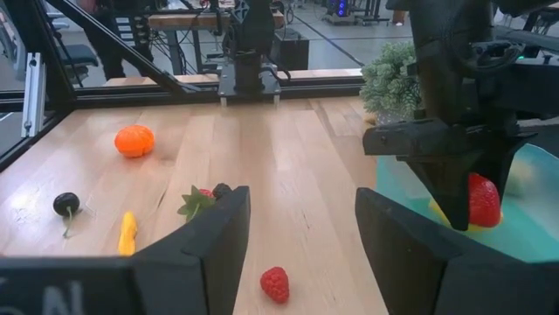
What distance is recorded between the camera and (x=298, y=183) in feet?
1.201

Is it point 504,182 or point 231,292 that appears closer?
point 231,292

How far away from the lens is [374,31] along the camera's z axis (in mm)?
4631

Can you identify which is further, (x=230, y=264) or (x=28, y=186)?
(x=28, y=186)

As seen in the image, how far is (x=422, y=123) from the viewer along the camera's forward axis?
0.199 meters

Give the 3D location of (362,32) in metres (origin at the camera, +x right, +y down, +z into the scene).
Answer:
(1.357, -2.011, 4.595)

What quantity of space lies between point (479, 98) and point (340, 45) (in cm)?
419.1

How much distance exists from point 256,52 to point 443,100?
39.3 cm

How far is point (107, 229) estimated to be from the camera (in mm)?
298

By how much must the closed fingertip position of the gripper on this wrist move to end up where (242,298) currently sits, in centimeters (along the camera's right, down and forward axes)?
(-4.1, 10.1, 12.7)

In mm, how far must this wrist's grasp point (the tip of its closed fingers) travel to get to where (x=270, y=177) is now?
268

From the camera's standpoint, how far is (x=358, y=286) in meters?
0.246

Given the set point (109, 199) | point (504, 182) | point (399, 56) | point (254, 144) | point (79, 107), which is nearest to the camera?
point (504, 182)

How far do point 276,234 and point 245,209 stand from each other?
211mm

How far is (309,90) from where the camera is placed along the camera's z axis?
600mm

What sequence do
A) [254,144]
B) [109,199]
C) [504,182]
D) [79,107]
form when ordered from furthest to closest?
[79,107] > [254,144] > [109,199] > [504,182]

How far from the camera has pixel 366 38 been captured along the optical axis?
4338 mm

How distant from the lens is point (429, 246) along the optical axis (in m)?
0.064

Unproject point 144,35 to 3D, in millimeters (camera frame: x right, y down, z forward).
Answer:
(-847, -759, 1767)

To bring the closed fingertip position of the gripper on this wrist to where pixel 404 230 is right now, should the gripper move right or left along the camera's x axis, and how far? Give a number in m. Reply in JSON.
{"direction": "right", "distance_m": 0.022}

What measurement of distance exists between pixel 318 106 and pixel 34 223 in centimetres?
46.9

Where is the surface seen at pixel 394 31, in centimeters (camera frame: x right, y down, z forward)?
(188.6, -202.7, 459.0)

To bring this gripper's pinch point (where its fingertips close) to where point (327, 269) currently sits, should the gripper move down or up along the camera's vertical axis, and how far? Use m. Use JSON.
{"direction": "down", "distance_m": 0.086}

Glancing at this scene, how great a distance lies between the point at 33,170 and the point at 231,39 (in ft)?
1.229

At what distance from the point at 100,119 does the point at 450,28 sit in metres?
0.550

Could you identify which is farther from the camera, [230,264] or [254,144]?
[254,144]

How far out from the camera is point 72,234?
29.1 centimetres
